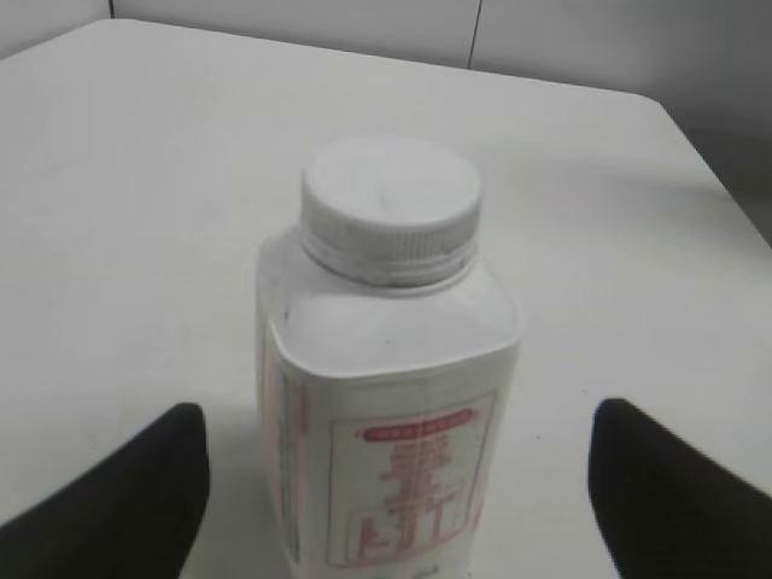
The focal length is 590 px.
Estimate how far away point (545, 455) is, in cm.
22.6
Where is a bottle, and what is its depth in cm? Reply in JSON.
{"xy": [390, 331], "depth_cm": 12.5}
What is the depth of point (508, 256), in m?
0.34
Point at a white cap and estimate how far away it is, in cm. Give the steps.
Position in the image: (390, 217)
Edge pixels: (303, 206), (479, 216)
Size in pixels = √((479 - 303)² + (216 - 206)²) = 176 px
Real size ≈ 3.8 cm
Depth = focal length · real size / size in pixels = 590 · 3.8 / 176 = 12.7 cm
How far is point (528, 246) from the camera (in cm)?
34.7
